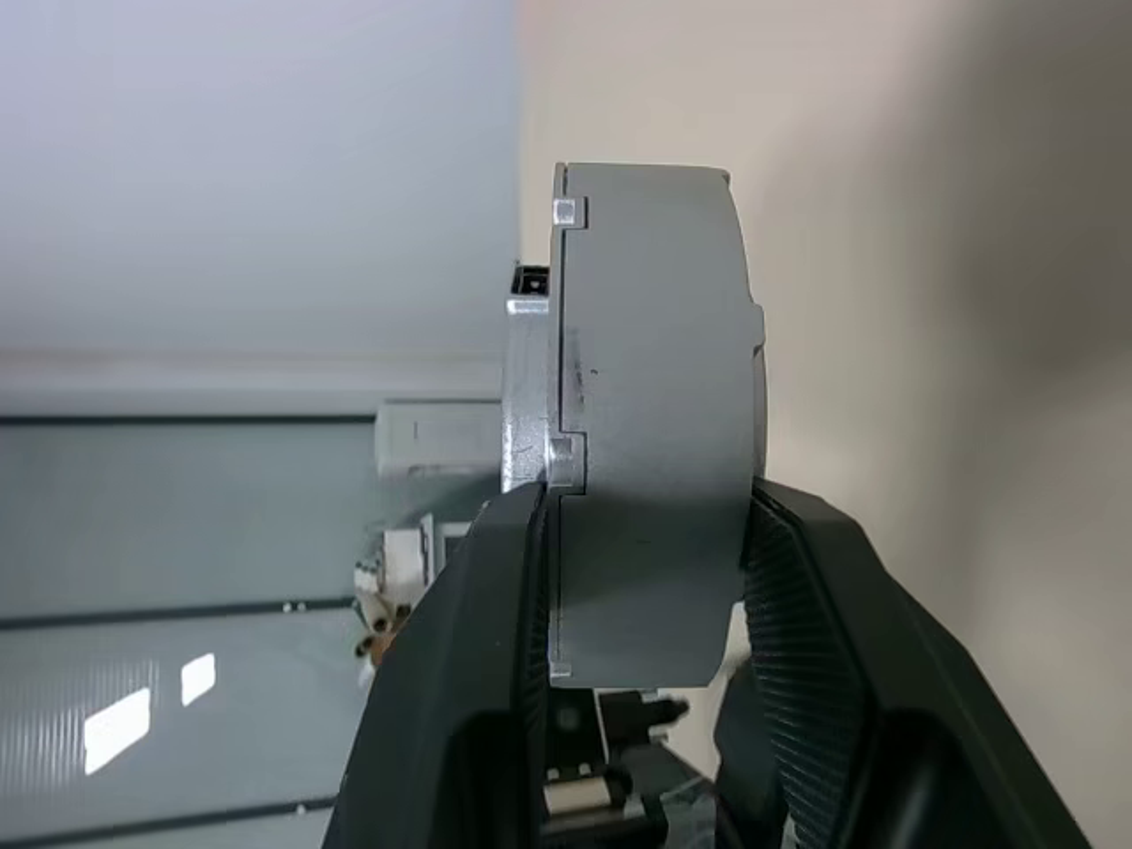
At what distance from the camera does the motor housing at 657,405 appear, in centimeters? 9.2 centimeters.
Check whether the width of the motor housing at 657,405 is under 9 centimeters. Yes.
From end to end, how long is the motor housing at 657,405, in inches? 3.1 inches.
